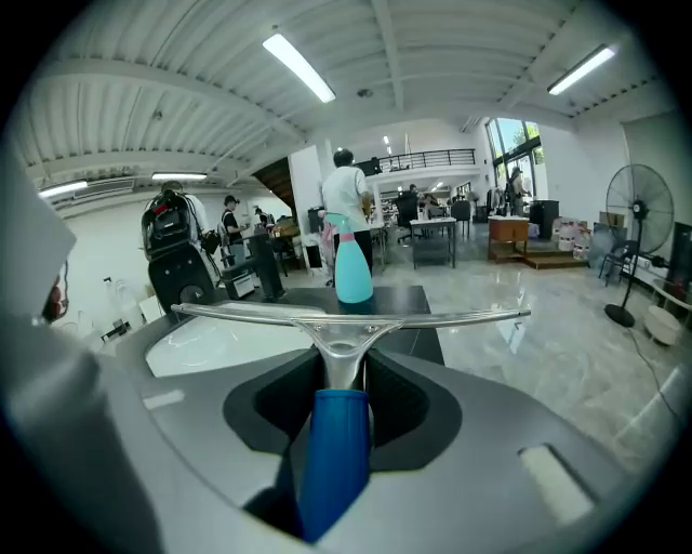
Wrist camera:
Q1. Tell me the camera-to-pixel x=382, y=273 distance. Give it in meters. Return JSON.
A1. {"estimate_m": 2.73}

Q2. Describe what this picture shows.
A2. A gripper holds a squeegee in a large, bright workshop, with a spray bottle ahead of it and people and desks in the background.

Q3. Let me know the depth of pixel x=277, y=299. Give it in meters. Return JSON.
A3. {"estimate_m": 0.43}

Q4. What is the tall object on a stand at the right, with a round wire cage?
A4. A standing fan

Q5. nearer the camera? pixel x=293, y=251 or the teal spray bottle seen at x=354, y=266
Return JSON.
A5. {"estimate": "teal spray bottle seen at x=354, y=266"}

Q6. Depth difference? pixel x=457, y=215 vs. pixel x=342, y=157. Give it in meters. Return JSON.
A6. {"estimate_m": 1.38}

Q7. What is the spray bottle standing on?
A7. The spray bottle is on a dark, flat surface.

